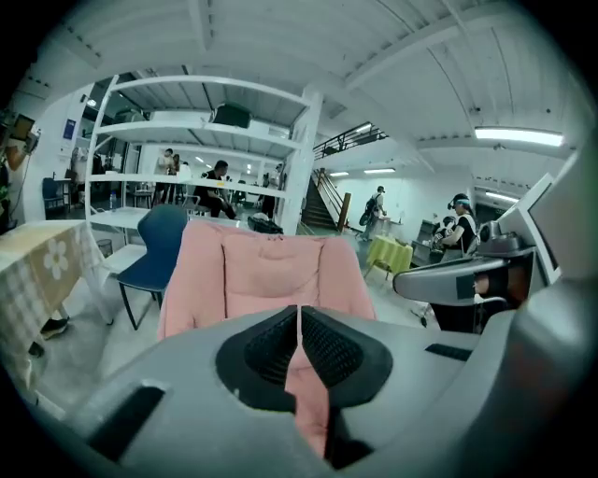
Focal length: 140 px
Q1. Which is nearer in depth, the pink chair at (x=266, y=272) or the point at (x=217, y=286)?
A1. The point at (x=217, y=286).

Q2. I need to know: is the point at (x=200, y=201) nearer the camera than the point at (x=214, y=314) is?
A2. No.

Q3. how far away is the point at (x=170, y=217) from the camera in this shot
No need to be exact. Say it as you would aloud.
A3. Thirty inches.

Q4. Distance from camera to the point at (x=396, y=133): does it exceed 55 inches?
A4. Yes.

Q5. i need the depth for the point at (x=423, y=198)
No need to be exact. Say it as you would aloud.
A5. One hundred sixteen inches.

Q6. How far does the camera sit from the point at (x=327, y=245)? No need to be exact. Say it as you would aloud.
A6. Twenty-three inches.

